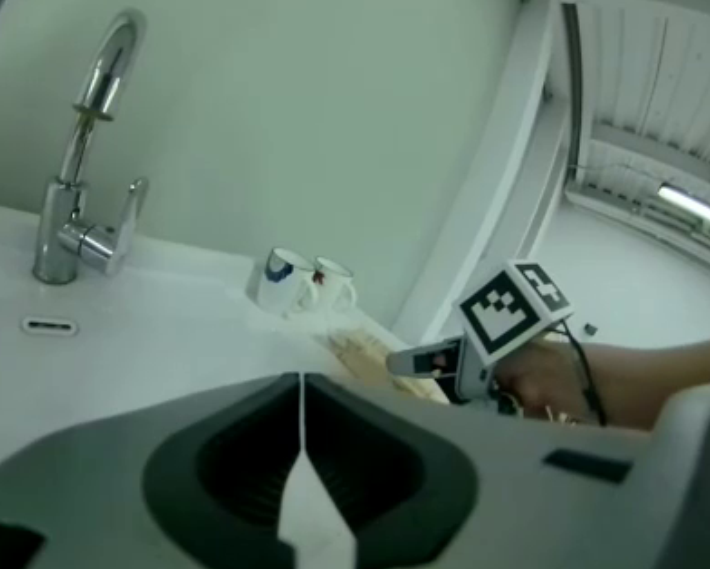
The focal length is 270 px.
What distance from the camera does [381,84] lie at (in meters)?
0.613

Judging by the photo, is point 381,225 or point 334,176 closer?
point 334,176

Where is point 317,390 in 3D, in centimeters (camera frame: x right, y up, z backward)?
(-1.3, -4.0, -10.1)

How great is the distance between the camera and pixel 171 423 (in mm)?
61

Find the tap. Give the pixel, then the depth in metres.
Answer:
(57,231), 0.161 metres

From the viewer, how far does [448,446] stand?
0.065m

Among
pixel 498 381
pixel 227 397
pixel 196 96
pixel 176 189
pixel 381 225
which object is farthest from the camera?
pixel 381 225

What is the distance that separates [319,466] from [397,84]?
84.7 centimetres

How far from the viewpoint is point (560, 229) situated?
3533 mm

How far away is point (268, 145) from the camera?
0.489 meters

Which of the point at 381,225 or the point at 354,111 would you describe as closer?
the point at 354,111

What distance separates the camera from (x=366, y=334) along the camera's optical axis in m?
0.479

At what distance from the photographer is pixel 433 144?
91.5 centimetres

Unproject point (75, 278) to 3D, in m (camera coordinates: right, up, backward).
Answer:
(-0.298, -0.005, -0.204)

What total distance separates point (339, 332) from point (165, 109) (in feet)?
1.587

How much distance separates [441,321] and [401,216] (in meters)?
0.682

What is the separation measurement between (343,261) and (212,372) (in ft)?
1.967

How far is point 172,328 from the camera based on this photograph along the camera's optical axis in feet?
0.906
